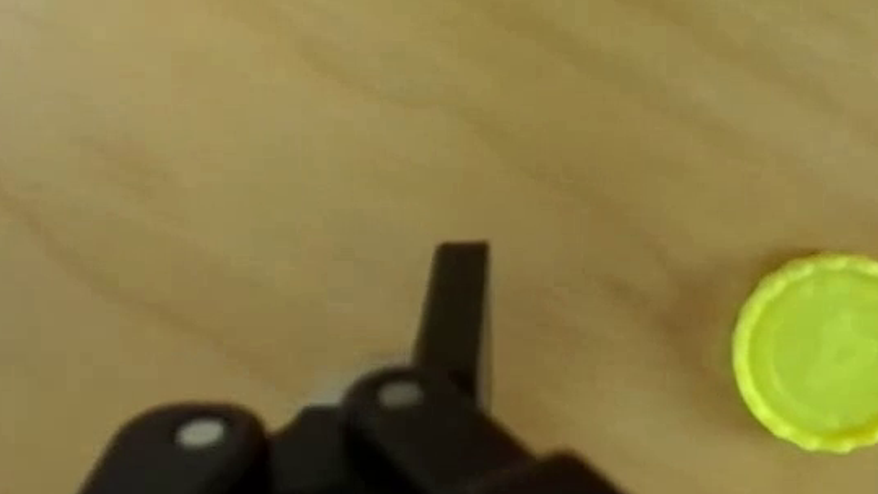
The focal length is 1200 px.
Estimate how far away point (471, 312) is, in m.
0.139
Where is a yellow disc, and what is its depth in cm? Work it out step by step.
Pixel: (836, 336)
Endpoints: (836, 255), (836, 450)
Span in pixels = 450 - 255 = 195 px
Physical span ~ 3.2 cm
Distance from the camera = focal length * physical span / span in pixels = 1200 * 3.2 / 195 = 19.7 cm
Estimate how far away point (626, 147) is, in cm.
18.6
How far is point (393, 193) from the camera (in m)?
0.190
